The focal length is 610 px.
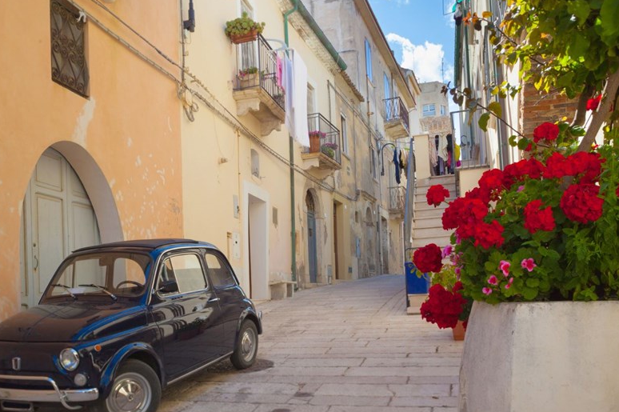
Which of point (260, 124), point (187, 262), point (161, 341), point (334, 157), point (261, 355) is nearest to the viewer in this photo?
point (161, 341)

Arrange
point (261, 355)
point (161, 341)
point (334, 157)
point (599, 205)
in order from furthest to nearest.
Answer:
point (334, 157) → point (261, 355) → point (161, 341) → point (599, 205)

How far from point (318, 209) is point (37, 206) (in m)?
12.4

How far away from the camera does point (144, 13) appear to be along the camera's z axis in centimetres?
896

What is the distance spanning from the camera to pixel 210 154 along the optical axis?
36.6ft

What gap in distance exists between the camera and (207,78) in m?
11.2

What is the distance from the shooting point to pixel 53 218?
7.25m

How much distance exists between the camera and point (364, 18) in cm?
2569

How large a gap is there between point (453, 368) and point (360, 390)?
4.03 ft

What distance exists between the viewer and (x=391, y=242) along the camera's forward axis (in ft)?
106

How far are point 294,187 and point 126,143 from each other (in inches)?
336

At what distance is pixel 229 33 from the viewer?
1215cm

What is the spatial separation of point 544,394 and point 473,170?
1128 cm

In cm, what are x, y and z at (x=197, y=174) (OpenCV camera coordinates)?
(-195, -54, 1054)

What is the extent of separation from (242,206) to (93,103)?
5487 mm

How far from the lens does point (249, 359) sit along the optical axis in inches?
269

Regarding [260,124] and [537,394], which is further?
[260,124]

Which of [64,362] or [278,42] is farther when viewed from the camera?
[278,42]

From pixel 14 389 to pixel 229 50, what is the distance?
361 inches

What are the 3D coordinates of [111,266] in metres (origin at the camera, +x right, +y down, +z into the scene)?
(-1.86, 0.56, 5.69)

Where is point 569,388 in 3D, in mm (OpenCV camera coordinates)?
(1009, 709, 2442)

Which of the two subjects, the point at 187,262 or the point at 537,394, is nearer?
the point at 537,394

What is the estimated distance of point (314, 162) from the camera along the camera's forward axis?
57.4 ft
